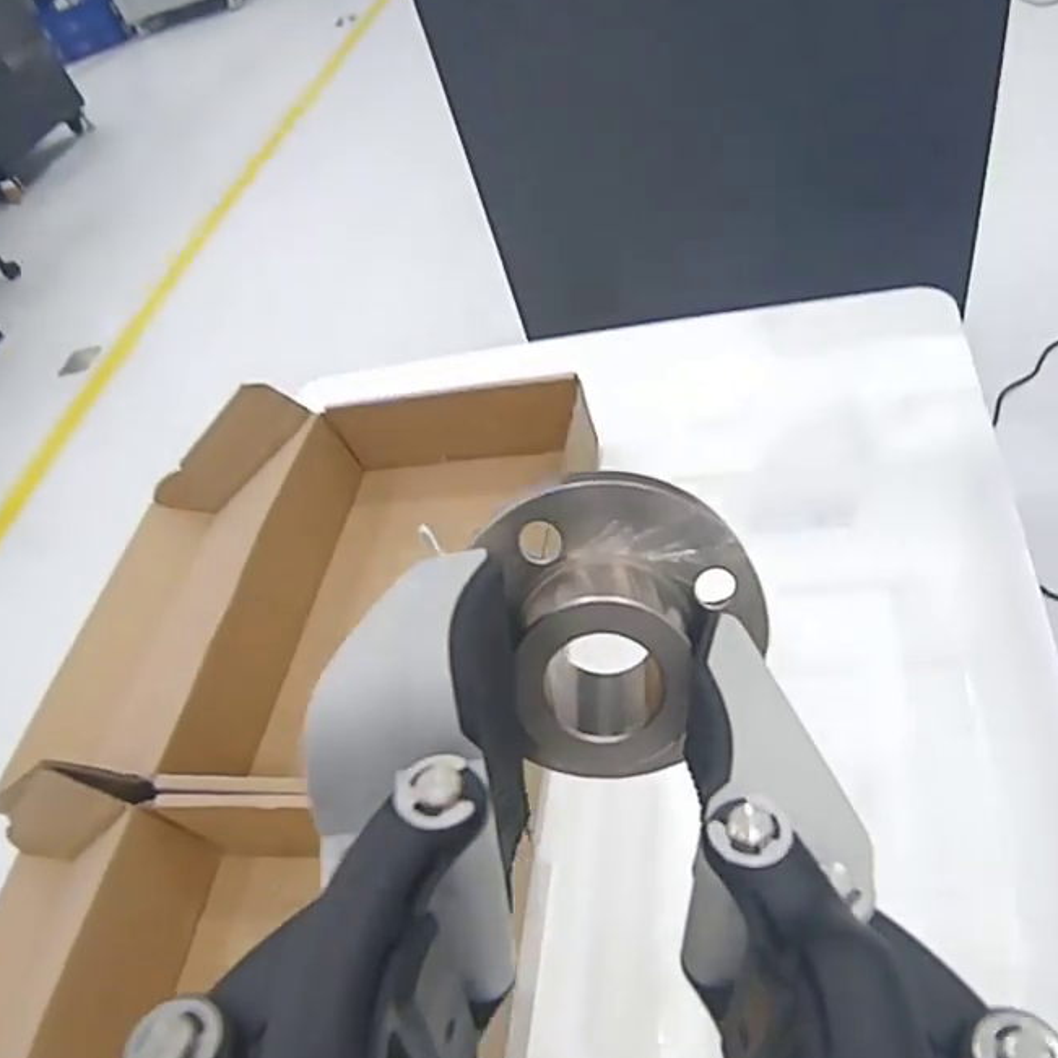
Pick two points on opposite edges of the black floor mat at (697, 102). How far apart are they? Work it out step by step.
True span ≈ 72.8 cm
Edges: (454, 119), (998, 81)
Span in the image = √((998 - 454)² + (119 - 81)²) = 545 px
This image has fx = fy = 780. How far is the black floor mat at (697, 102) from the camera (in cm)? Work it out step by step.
Depth = focal length · true span / span in the image = 780 · 72.8 / 545 = 104.2 cm
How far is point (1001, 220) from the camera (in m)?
1.781
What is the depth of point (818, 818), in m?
0.095
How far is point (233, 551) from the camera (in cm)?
56.4
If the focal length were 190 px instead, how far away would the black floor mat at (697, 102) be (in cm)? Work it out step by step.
Depth = focal length · true span / span in the image = 190 · 72.8 / 545 = 25.4 cm
